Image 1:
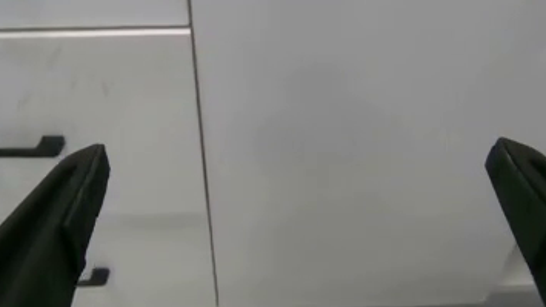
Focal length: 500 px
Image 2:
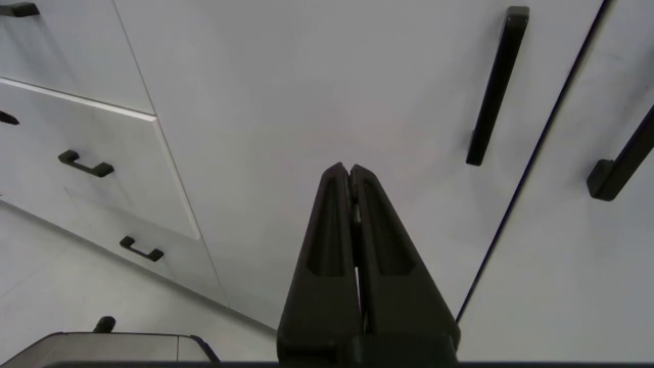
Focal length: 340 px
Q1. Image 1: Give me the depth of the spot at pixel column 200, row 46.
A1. Estimated at 44.2 centimeters.

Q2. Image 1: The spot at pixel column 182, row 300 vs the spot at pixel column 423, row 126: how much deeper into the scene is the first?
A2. Around 14.2 centimeters, I think.

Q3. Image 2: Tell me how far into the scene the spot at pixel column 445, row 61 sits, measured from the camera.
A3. Its depth is about 22.0 centimeters.

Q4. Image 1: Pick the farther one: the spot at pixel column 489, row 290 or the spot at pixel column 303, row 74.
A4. It would be the spot at pixel column 489, row 290.

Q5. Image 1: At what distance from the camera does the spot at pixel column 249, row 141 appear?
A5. Approximately 50.6 centimeters.

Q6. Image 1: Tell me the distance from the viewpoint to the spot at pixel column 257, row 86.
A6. I'd say 46.8 centimeters.

